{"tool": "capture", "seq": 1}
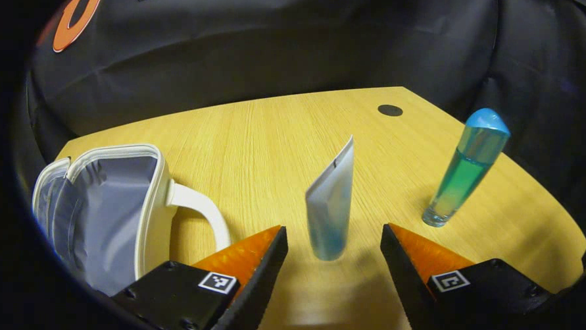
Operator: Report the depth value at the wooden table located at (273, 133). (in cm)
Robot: 34.9 cm
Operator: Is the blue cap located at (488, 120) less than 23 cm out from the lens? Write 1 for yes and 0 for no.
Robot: 1
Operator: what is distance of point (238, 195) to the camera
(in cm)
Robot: 25.0 cm
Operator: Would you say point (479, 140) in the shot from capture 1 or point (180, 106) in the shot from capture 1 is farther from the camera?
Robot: point (180, 106) in the shot from capture 1
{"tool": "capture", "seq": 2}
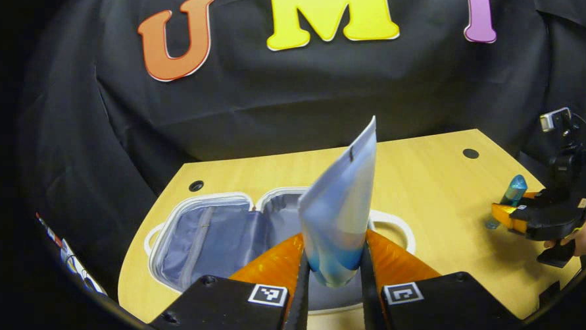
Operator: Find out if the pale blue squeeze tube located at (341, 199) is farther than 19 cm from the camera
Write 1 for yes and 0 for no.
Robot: 0
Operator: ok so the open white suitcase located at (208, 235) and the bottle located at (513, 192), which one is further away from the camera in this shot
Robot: the open white suitcase
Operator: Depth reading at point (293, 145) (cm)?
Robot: 62.4 cm
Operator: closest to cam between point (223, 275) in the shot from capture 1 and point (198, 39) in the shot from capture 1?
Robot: point (223, 275) in the shot from capture 1
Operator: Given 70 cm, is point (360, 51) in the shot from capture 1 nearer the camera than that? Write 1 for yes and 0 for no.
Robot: 1
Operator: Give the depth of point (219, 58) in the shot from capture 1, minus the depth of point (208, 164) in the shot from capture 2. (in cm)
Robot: -31.6 cm
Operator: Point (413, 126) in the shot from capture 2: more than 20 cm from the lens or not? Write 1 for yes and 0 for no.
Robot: 1
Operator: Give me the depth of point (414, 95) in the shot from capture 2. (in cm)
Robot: 48.0 cm
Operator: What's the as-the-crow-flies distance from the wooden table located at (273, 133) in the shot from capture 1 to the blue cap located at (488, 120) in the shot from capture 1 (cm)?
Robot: 30.6 cm
